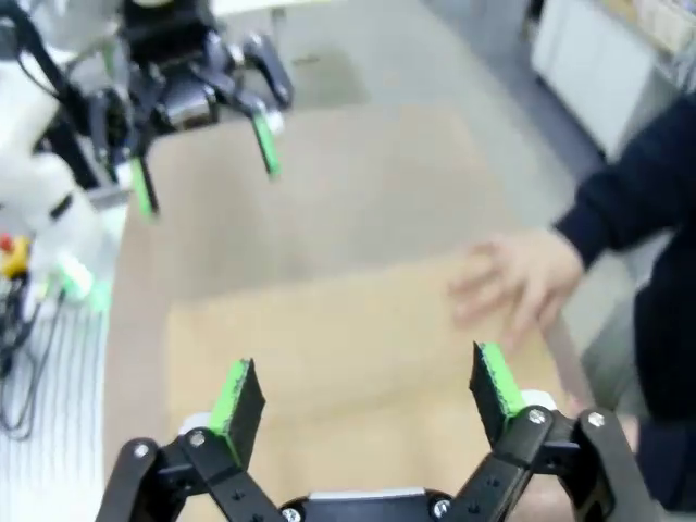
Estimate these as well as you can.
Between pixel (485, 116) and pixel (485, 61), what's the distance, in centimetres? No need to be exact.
75 centimetres
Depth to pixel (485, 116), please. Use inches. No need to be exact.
79 inches
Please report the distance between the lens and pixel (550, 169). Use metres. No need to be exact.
1.80 metres
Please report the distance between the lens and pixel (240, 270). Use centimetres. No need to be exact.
49 centimetres
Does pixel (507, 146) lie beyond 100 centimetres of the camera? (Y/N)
Y
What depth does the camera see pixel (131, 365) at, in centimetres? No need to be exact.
41 centimetres
